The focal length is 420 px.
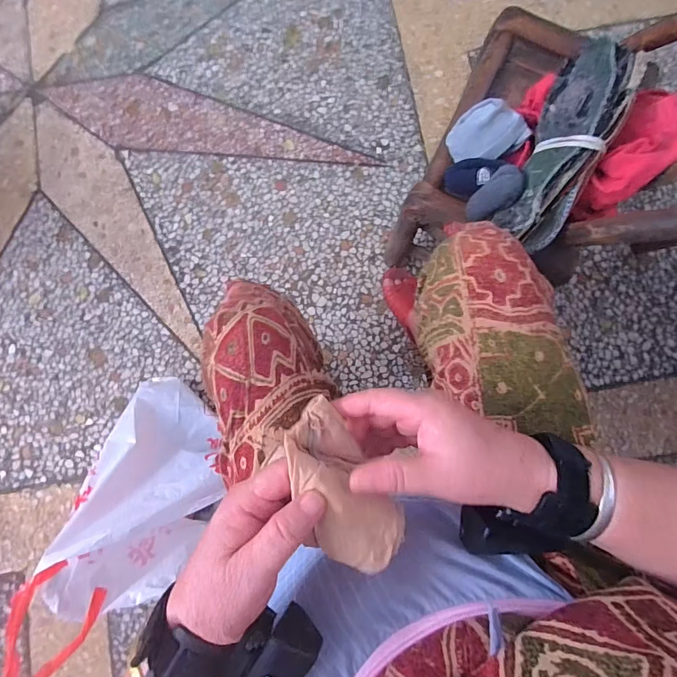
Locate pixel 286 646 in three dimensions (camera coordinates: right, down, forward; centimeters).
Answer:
(-3.0, 17.5, 23.8)

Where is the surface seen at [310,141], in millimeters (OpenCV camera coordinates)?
(-63, -448, 949)

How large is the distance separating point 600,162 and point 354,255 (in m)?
0.472

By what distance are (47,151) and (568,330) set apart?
3.987ft

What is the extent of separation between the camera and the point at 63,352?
0.867m

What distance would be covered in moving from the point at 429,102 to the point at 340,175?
0.274 meters

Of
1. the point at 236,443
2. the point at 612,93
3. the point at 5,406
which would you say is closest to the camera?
the point at 236,443

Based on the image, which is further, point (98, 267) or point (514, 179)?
point (98, 267)

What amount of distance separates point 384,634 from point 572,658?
115 mm

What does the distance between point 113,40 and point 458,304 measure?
3.634ft

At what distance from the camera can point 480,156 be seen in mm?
596

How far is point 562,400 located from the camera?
1.269 feet

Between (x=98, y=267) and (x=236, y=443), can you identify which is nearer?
(x=236, y=443)

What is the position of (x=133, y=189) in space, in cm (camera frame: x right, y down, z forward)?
(-45.6, -33.0, 92.8)

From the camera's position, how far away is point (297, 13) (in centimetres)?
99.8

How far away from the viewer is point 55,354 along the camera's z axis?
2.846 feet

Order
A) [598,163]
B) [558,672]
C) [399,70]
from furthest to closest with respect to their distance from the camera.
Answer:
[399,70], [598,163], [558,672]

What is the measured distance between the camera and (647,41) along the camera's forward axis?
1.873 ft

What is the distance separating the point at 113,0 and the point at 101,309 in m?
0.775

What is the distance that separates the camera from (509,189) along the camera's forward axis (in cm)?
53.2

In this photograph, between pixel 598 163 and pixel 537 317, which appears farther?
pixel 598 163

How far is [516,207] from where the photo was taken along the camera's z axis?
1.749ft

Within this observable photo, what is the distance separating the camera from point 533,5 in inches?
39.29
